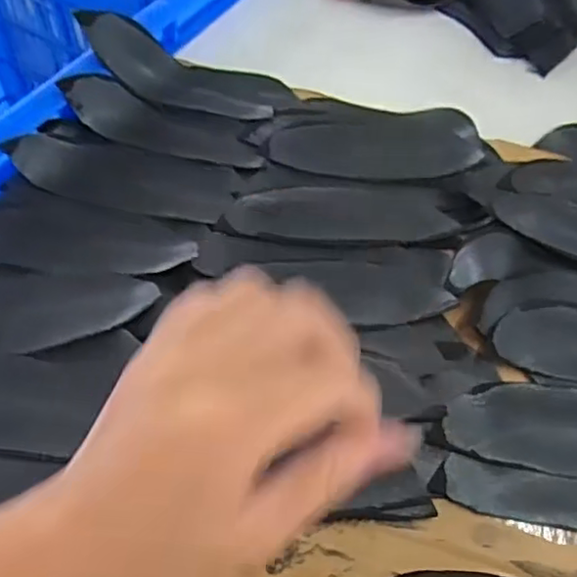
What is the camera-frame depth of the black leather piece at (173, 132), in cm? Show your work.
Edge pixels: (59, 81), (252, 169)
Physical size across the line of sight: about 13.5 cm
Size in the image = sqrt((252 - 59)^2 + (169 - 81)^2) = 212 px
Focal length: about 620 px
Distance = focal length * physical size / size in the image = 620 * 13.5 / 212 = 39.5 cm
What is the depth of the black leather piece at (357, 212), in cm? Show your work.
Edge pixels: (224, 220), (454, 220)
Physical size across the line of sight: about 13.8 cm
Size in the image = 454 - 224 = 230 px
Distance = focal length * physical size / size in the image = 620 * 13.8 / 230 = 37.2 cm
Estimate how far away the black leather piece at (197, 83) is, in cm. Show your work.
Edge pixels: (74, 14), (294, 106)
Physical size across the line of sight: about 15.9 cm
Size in the image = sqrt((294 - 74)^2 + (106 - 14)^2) = 238 px
Distance = focal length * physical size / size in the image = 620 * 15.9 / 238 = 41.4 cm
